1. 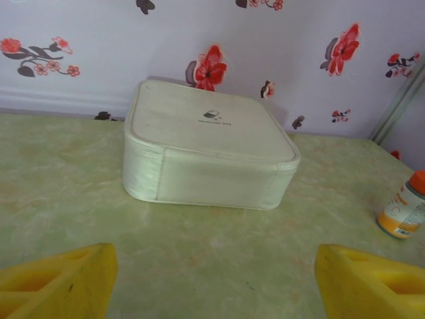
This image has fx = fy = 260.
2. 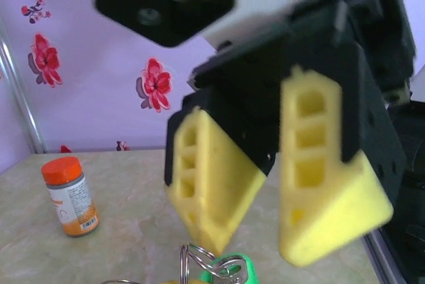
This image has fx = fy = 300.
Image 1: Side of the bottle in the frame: right.
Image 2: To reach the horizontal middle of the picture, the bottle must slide right.
